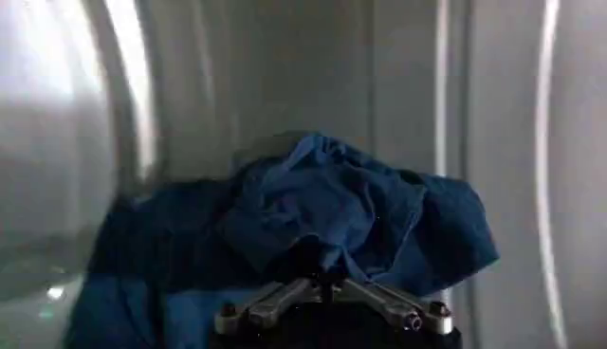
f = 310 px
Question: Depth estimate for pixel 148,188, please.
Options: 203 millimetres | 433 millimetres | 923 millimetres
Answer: 203 millimetres

